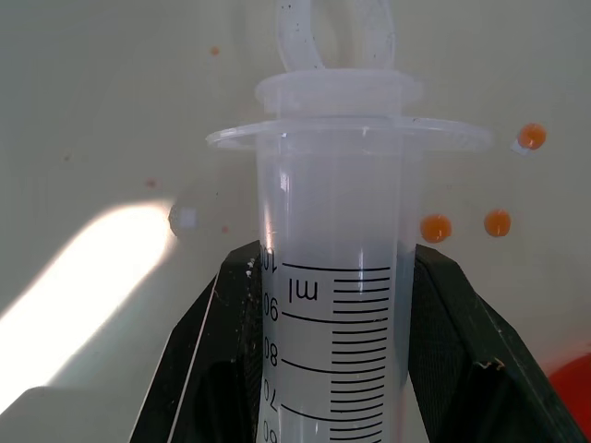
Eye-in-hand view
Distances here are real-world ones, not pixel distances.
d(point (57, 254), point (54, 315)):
19 millimeters.
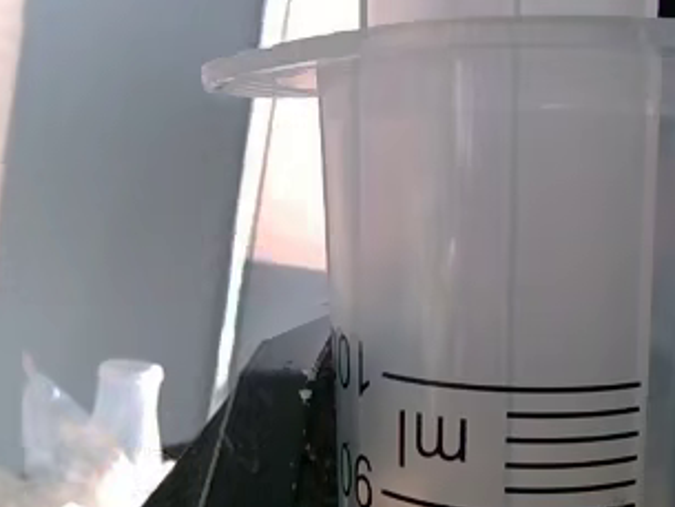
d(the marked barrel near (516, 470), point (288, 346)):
29 millimeters.
